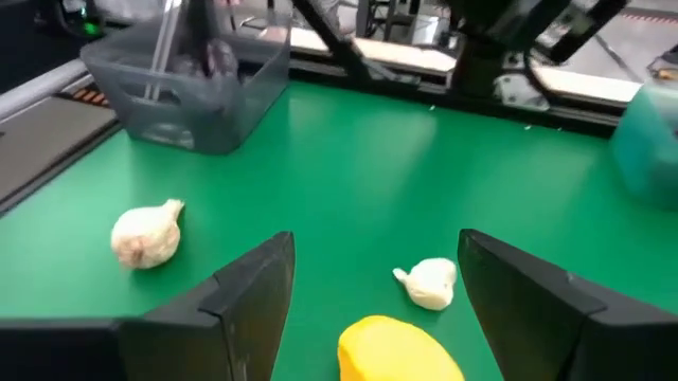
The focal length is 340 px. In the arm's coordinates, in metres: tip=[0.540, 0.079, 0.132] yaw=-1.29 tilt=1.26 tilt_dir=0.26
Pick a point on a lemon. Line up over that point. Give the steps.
Lemon: pixel (397, 350)
Spot straight below the gripper: below the picture
Error right in the picture: about 0.027 m
Error up in the picture: about 0.010 m
Picture right, in the arm's axes = (cos(yaw), sin(yaw)) = (cos(-1.29), sin(-1.29)) = (0.277, -0.961)
Picture up, in the arm's axes = (-sin(yaw), cos(yaw)) = (0.961, 0.277)
Move = error right * picture right + error up * picture up = 0.027 * (0.277, -0.961) + 0.010 * (0.961, 0.277) = (0.017, -0.023) m
Goal = tip + move = (0.540, 0.079) + (0.017, -0.023) = (0.557, 0.056) m
Length of the move = sqrt(0.017^2 + (-0.023)^2) = 0.029 m
Lined up already (within 0.02 m)? 0.029 >= 0.02, so no
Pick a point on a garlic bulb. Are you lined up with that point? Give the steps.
Garlic bulb: pixel (430, 285)
Spot straight below the gripper: below the picture
Error right in the picture: about 0.059 m
Error up in the picture: about 0.064 m
Picture right, in the arm's axes = (cos(yaw), sin(yaw)) = (cos(-1.29), sin(-1.29)) = (0.277, -0.961)
Picture up, in the arm's axes = (-sin(yaw), cos(yaw)) = (0.961, 0.277)
Move = error right * picture right + error up * picture up = 0.059 * (0.277, -0.961) + 0.064 * (0.961, 0.277) = (0.078, -0.039) m
Goal = tip + move = (0.540, 0.079) + (0.078, -0.039) = (0.618, 0.040) m
Length of the move = sqrt(0.078^2 + (-0.039)^2) = 0.087 m
Lined up (within 0.02 m)? 0.087 >= 0.02, so no
